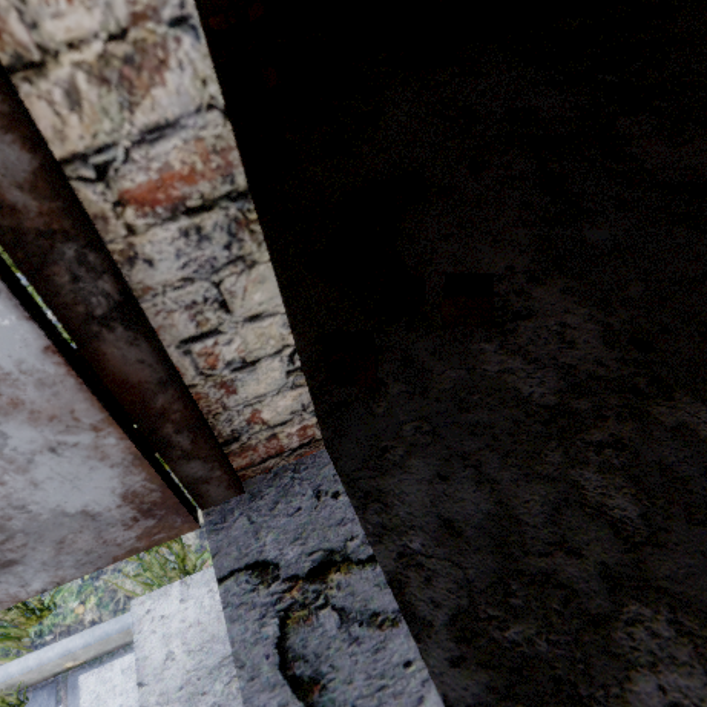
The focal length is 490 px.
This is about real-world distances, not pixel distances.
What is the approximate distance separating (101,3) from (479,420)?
93cm

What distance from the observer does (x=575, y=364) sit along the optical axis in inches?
46.6

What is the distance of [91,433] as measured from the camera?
2.38 ft

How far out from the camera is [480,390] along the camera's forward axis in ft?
3.81

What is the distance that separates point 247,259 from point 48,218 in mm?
257

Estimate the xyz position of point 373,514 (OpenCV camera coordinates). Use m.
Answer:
(0.04, 0.33, 0.96)

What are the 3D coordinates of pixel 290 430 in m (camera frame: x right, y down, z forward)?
(-0.13, 0.17, 1.01)

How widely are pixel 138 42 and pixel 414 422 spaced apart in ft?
2.75

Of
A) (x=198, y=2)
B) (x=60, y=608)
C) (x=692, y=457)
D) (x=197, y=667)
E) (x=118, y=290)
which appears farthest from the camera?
(x=198, y=2)

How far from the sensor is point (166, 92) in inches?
22.5

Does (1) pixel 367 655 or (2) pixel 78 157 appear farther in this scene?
(1) pixel 367 655

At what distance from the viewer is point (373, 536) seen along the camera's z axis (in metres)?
0.93

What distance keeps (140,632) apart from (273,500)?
0.53 meters

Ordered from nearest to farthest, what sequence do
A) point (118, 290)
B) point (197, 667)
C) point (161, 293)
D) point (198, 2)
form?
1. point (118, 290)
2. point (161, 293)
3. point (197, 667)
4. point (198, 2)

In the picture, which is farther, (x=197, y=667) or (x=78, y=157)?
(x=197, y=667)

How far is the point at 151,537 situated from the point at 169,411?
1.04 ft

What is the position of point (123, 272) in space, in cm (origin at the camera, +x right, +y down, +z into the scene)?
(-32, -11, 67)

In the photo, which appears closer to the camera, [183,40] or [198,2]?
[183,40]

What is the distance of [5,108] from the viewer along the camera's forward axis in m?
0.50

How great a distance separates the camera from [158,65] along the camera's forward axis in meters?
0.55

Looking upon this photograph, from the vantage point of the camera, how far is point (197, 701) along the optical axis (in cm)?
100

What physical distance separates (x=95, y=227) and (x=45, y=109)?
0.44ft

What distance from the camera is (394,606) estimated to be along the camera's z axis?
0.83 meters
